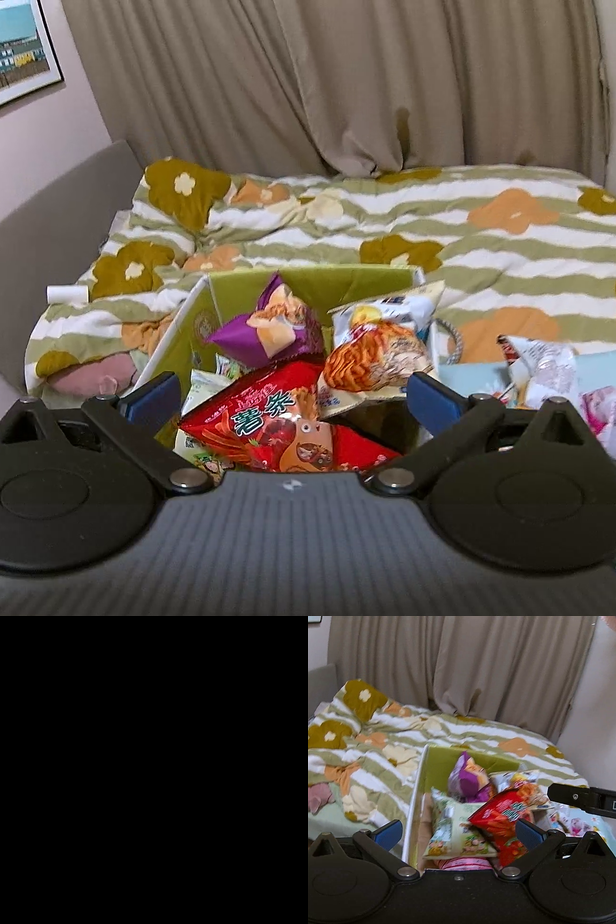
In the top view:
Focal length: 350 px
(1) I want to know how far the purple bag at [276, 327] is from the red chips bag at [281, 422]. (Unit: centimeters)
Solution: 11.8 cm
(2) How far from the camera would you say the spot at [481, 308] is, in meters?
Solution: The camera is 0.688 m from the spot at [481, 308].
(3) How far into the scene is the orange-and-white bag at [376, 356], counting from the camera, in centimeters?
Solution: Its depth is about 25.5 cm.
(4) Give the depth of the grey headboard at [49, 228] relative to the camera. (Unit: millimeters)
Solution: Depth: 985 mm.
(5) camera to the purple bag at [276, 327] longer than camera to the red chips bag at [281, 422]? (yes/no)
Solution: yes
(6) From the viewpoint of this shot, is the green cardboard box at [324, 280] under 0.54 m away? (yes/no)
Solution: yes
